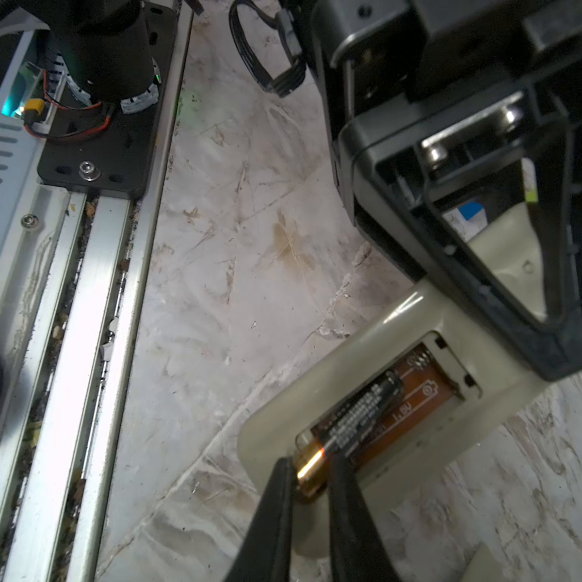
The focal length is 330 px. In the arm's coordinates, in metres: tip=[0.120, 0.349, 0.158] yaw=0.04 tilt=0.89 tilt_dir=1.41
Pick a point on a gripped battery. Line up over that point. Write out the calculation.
Gripped battery: pixel (362, 412)
Spot straight below the gripper: (303, 472)
Gap right in the picture ≈ 0.018 m
Gap up in the picture ≈ 0.016 m
Picture right, in the arm's axes = (cos(yaw), sin(yaw)) = (cos(0.04), sin(0.04)) = (0.999, 0.040)
Picture up, in the arm's axes = (-sin(yaw), cos(yaw)) = (-0.040, 0.999)
Move = gap right × picture right + gap up × picture up = 0.018 × (0.999, 0.040) + 0.016 × (-0.040, 0.999) = (0.017, 0.017) m
New position = tip + move = (0.120, 0.349) + (0.017, 0.017) = (0.137, 0.366) m
Length of the move = √(0.017² + 0.017²) = 0.024 m
Lined up before moving (within 0.02 m)? 0.024 ≥ 0.02, so no
